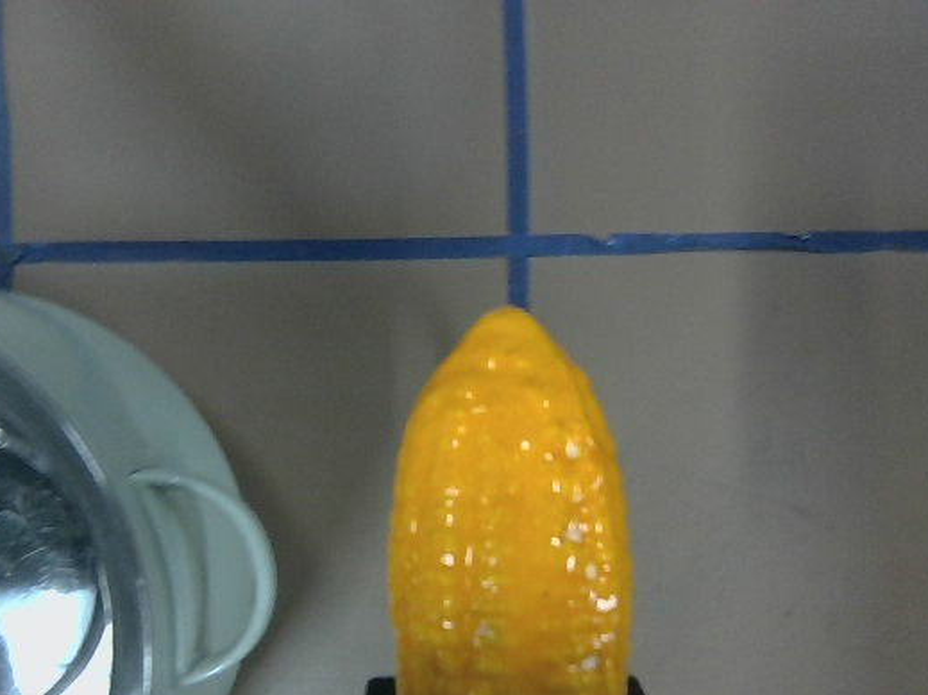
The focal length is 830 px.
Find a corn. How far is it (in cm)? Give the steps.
Position in the image: (512, 592)
Endpoints: (388, 582), (632, 582)
Span in the image = 632 - 388 = 244 px
Actual span: about 3.9 cm
Distance from the camera = focal length * actual span / span in the image = 830 * 3.9 / 244 = 13.3 cm
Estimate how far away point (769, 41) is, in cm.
36.8
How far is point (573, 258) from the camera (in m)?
0.378
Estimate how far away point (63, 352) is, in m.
0.291
